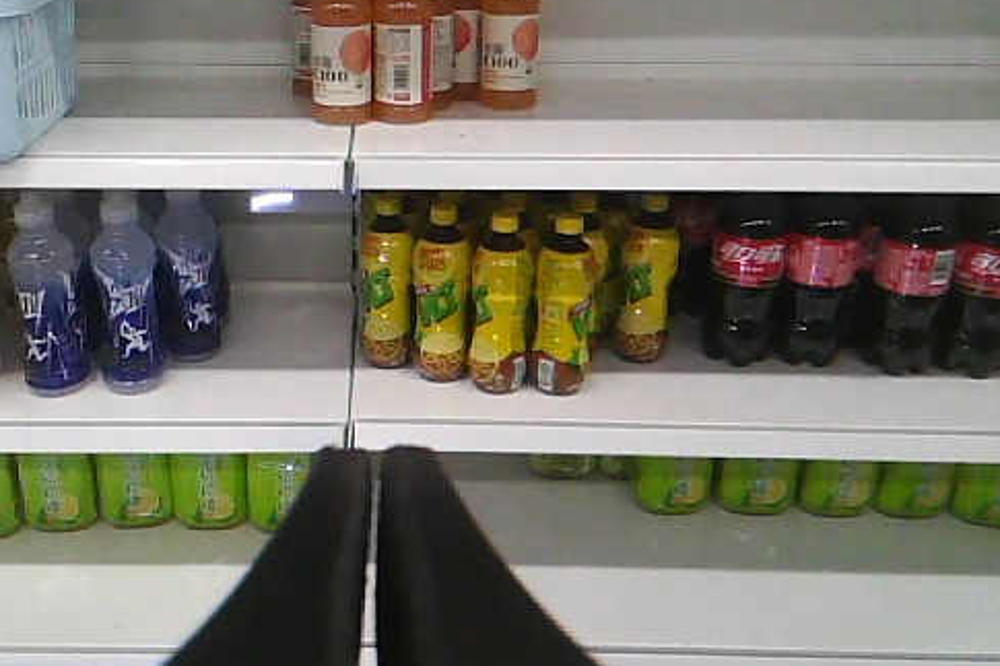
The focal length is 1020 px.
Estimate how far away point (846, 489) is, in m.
1.312
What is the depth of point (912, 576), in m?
1.244
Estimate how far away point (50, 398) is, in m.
1.142
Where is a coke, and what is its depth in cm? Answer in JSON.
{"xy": [751, 231], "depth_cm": 115.1}
